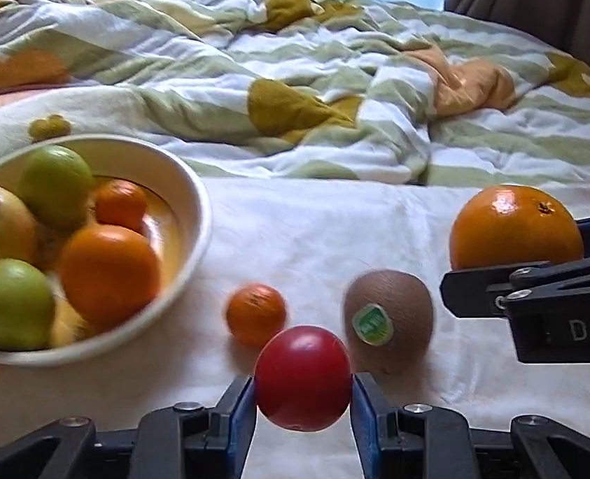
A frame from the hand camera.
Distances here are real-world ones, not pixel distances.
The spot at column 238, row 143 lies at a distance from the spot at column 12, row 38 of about 46.9 centimeters.
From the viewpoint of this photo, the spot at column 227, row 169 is 68.7 centimeters away.
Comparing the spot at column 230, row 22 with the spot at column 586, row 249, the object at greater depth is the spot at column 230, row 22.
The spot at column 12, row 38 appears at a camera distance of 77.0 centimeters.
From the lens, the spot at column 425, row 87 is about 79.9 centimeters away.
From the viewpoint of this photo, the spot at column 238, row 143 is 73.5 centimeters away.
